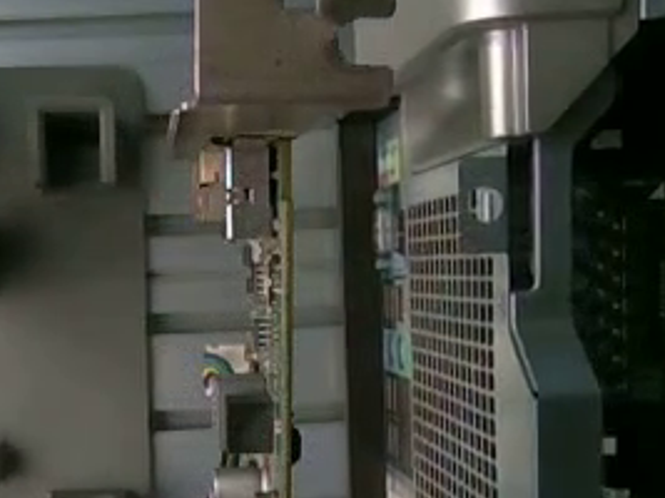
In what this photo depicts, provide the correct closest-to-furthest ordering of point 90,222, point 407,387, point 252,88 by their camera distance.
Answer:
point 252,88 → point 407,387 → point 90,222

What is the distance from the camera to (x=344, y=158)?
1.275 feet

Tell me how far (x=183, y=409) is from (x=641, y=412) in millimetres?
182

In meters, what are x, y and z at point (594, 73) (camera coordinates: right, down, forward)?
(0.060, -0.040, 0.248)

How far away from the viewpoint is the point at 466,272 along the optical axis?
0.29 m

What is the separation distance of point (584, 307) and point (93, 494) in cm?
20.6

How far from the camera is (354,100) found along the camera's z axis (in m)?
0.14

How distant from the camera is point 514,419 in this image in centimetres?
25.4

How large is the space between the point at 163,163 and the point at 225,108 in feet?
0.86

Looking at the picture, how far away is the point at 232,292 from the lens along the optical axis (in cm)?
39.7

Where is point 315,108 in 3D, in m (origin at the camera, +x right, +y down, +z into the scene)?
(-0.003, -0.019, 0.137)

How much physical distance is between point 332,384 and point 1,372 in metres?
0.13

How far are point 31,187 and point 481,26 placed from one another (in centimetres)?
20.3

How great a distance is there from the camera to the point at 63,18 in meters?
0.39

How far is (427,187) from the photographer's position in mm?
330

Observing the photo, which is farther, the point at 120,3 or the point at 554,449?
the point at 120,3

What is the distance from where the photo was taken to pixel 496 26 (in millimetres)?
249

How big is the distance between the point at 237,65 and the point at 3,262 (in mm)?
270

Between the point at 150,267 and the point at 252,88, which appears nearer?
the point at 252,88

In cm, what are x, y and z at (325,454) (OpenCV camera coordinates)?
(-0.3, 8.4, 40.0)

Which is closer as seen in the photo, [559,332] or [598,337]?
[559,332]

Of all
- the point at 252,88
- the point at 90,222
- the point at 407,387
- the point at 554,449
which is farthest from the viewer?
the point at 90,222

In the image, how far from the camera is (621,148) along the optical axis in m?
0.40
